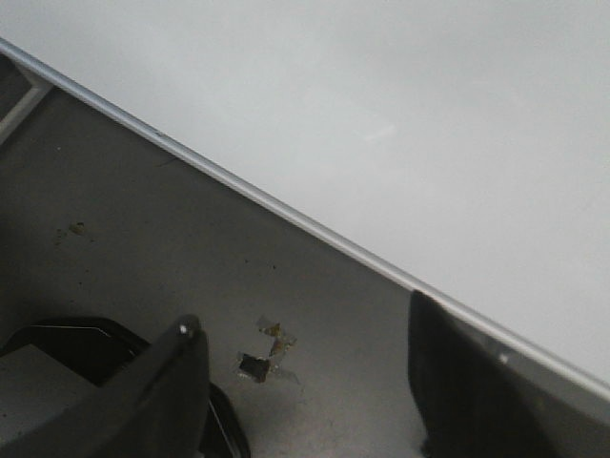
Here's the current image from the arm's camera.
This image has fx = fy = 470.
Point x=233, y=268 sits 110.9 cm from the camera.
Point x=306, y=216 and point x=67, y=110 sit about 100.0 cm from each other.
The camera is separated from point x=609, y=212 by 32.9 cm.
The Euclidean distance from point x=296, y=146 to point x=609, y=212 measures 23.9 cm.
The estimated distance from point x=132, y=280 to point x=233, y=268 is 23.0 cm.
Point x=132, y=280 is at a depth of 108.4 cm.
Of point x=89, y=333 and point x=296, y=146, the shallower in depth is point x=296, y=146.
